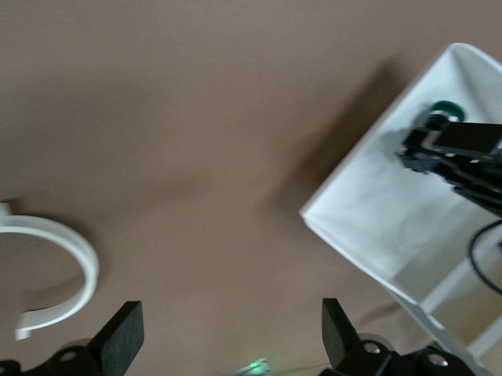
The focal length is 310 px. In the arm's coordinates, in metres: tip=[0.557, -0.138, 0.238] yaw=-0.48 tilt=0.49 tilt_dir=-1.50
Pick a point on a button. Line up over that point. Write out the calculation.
Button: pixel (445, 110)
Going straight down, the gripper lands at: (189, 150)
Gap right in the picture ≈ 0.304 m
Gap up in the picture ≈ 0.040 m
Picture right, in the arm's axes = (cos(yaw), sin(yaw)) = (cos(-0.48), sin(-0.48)) = (0.887, -0.462)
Picture up, in the arm's axes = (-sin(yaw), cos(yaw)) = (0.462, 0.887)
Move = gap right × picture right + gap up × picture up = 0.304 × (0.887, -0.462) + 0.040 × (0.462, 0.887) = (0.288, -0.105) m
New position = tip + move = (0.557, -0.138) + (0.288, -0.105) = (0.845, -0.243) m
Distance to move = √(0.288² + (-0.105)²) = 0.307 m
Lined up to begin with (within 0.02 m)? 0.307 ≥ 0.02, so no
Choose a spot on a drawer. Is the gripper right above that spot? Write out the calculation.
Drawer: pixel (369, 227)
Going straight down, the gripper lands at: (189, 150)
Gap right in the picture ≈ 0.241 m
Gap up in the picture ≈ -0.132 m
Picture right, in the arm's axes = (cos(yaw), sin(yaw)) = (cos(-0.48), sin(-0.48)) = (0.887, -0.462)
Picture up, in the arm's axes = (-sin(yaw), cos(yaw)) = (0.462, 0.887)
Move = gap right × picture right + gap up × picture up = 0.241 × (0.887, -0.462) + (-0.132) × (0.462, 0.887) = (0.153, -0.228) m
New position = tip + move = (0.557, -0.138) + (0.153, -0.228) = (0.710, -0.366) m
Distance to move = √(0.153² + (-0.228)²) = 0.275 m
Lined up (within 0.02 m)? 0.275 ≥ 0.02, so no
